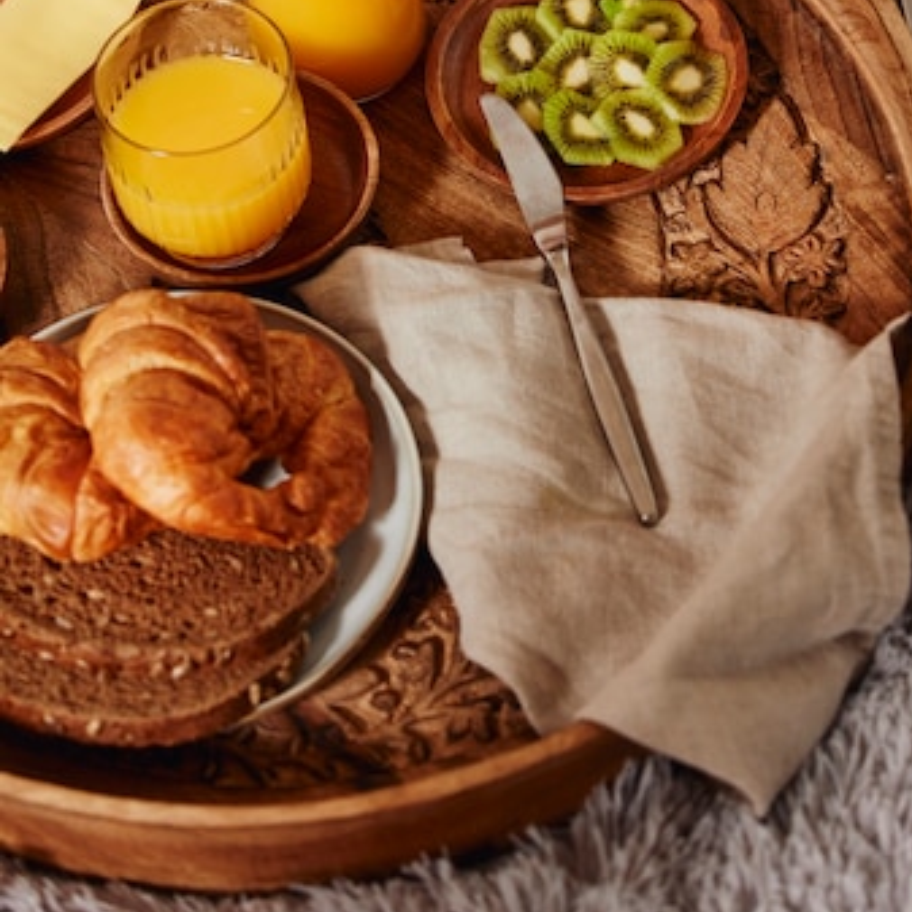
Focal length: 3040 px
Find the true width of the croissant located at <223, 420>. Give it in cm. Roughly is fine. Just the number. 9
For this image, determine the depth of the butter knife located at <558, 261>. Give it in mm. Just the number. 1293
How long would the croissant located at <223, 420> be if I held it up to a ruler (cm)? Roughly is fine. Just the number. 13
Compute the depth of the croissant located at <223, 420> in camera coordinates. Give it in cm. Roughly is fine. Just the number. 118
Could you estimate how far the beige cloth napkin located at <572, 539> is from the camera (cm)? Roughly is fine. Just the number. 121
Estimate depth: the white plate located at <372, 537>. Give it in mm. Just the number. 1216
